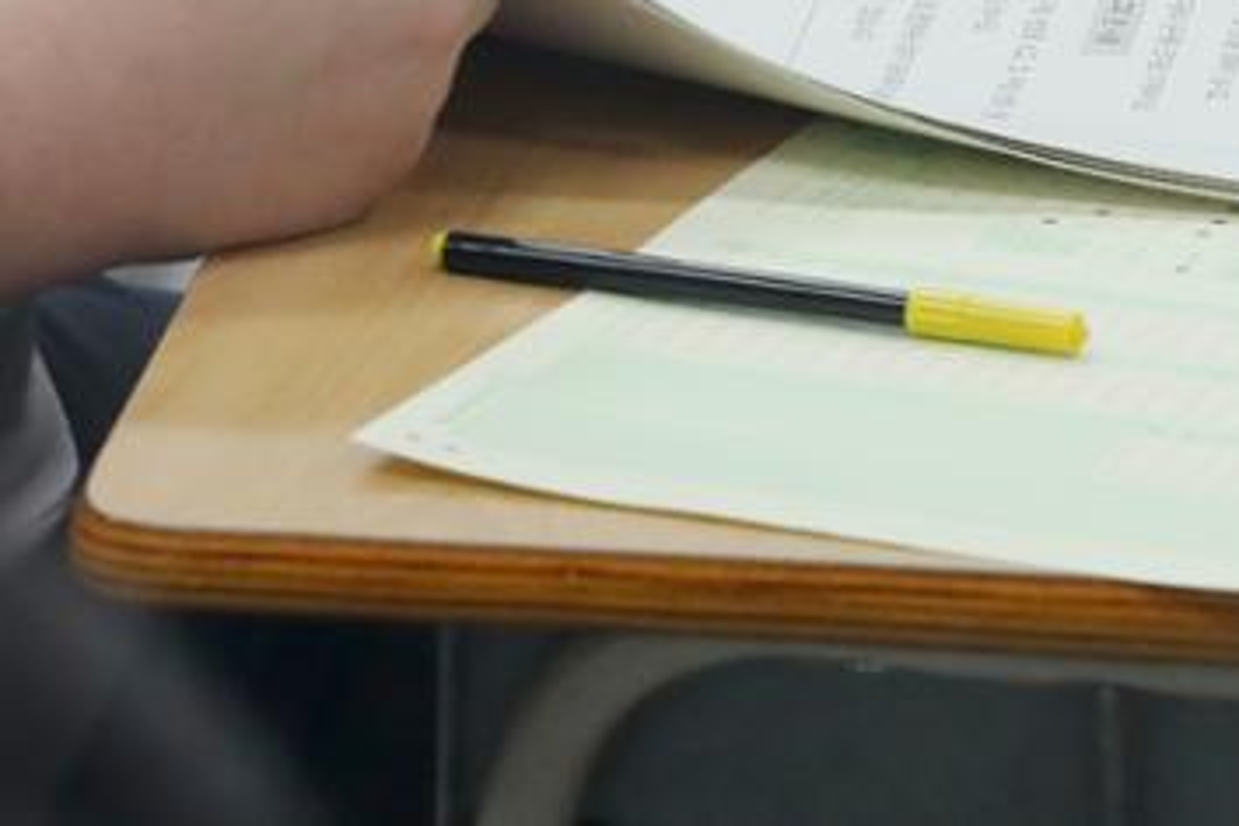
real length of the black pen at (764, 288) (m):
0.14
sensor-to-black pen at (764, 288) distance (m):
1.21
